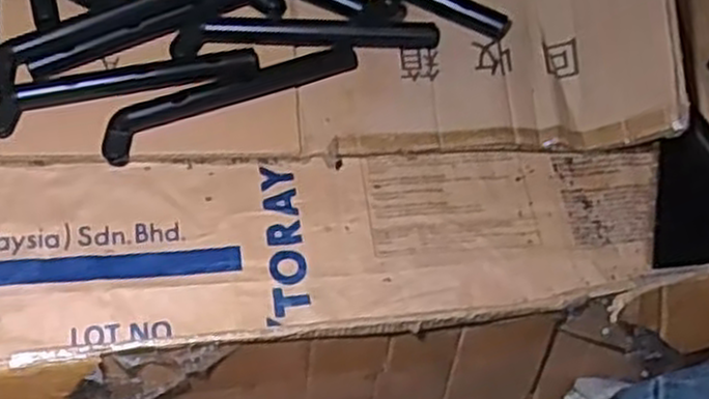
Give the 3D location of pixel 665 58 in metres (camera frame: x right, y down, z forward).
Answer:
(0.261, -0.116, 0.756)

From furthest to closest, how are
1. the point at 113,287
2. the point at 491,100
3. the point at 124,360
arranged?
the point at 491,100 → the point at 113,287 → the point at 124,360

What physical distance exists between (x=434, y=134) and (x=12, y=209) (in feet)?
1.250

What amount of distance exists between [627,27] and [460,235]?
238 millimetres

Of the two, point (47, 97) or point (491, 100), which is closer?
point (47, 97)

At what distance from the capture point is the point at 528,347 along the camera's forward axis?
2.027ft

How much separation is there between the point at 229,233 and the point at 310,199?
0.081 meters

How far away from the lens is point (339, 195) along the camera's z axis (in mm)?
743

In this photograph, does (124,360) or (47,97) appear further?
(47,97)

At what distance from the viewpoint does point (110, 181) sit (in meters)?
0.712

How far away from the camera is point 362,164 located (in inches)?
29.94

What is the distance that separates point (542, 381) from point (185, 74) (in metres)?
0.403

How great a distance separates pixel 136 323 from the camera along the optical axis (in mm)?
655

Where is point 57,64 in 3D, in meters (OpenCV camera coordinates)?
(-0.271, -0.121, 0.733)

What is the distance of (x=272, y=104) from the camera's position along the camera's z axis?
75.9 centimetres

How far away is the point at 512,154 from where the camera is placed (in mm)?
780

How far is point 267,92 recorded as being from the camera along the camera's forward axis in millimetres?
760

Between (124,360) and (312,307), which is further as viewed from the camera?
(312,307)

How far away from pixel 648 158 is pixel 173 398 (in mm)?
487

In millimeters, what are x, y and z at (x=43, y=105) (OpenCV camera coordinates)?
(-277, -83, 709)

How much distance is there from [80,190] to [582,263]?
0.443 m

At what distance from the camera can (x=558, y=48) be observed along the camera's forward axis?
2.680 feet

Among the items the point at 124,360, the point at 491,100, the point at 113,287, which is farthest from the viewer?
the point at 491,100
